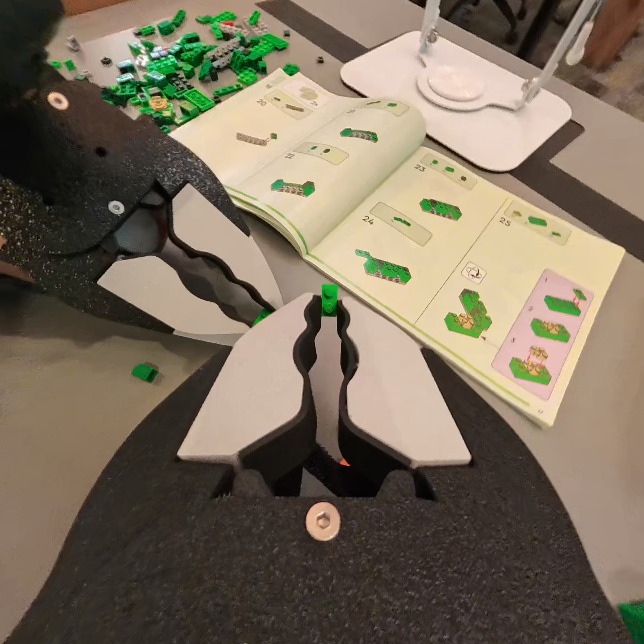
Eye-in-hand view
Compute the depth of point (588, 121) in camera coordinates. approximately 313 mm
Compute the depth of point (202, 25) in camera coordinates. approximately 364 mm
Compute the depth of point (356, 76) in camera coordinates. approximately 325 mm
